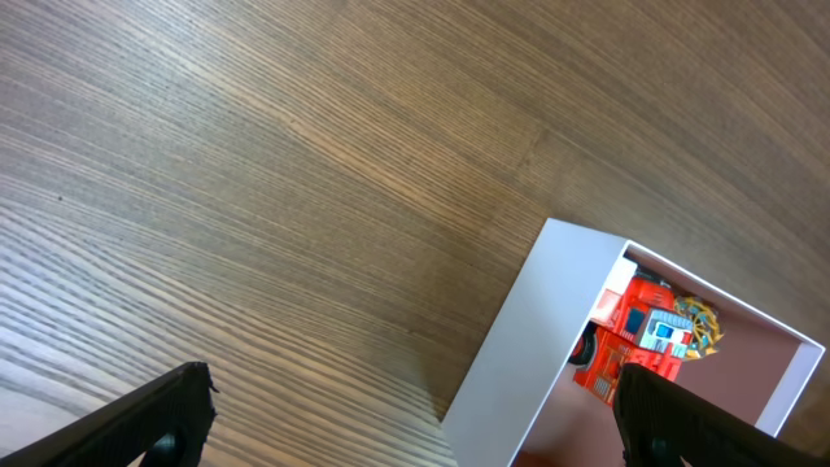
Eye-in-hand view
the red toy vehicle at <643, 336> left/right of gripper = right
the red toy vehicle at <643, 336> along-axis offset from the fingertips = 156 mm
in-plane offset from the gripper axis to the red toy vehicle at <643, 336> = right: 156 mm; down: 117 mm
